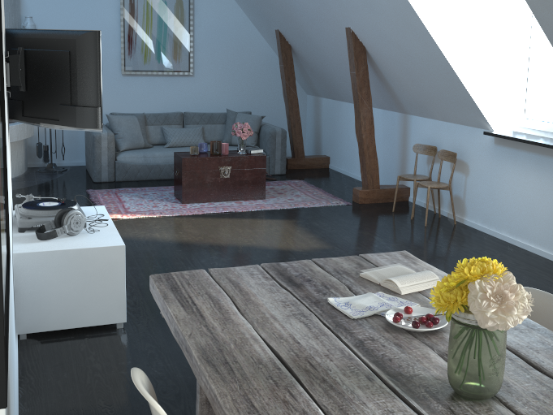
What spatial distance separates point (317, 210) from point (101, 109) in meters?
3.31

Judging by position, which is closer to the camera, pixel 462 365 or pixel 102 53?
pixel 462 365

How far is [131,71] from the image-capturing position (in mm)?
9672

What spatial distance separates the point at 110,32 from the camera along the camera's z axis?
9.50 meters

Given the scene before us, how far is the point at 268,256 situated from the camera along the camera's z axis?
5799 mm

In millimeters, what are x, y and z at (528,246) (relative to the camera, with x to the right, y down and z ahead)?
(2142, 332, 6070)

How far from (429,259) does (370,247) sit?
0.55 meters

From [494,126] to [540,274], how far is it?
1.57 meters

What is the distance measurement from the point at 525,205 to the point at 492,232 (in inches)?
21.2

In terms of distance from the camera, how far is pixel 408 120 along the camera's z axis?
7.85 metres

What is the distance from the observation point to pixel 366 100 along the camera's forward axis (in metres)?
7.52

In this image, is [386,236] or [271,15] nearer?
[386,236]

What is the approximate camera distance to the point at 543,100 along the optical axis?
741 inches

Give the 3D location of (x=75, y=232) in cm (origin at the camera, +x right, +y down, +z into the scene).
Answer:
(-119, 15, 436)

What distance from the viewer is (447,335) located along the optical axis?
7.44 ft

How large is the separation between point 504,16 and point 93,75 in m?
3.69

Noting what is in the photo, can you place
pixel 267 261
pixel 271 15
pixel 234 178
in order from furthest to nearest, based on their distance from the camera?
1. pixel 271 15
2. pixel 234 178
3. pixel 267 261

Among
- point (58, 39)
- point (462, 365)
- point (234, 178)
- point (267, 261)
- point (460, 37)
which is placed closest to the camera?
point (462, 365)

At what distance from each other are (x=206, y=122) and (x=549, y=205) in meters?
5.01

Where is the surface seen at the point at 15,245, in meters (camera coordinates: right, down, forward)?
(-1.48, 0.21, 4.17)

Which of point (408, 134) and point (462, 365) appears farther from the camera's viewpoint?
point (408, 134)

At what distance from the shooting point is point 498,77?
6.31 metres

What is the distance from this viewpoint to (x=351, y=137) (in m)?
9.26
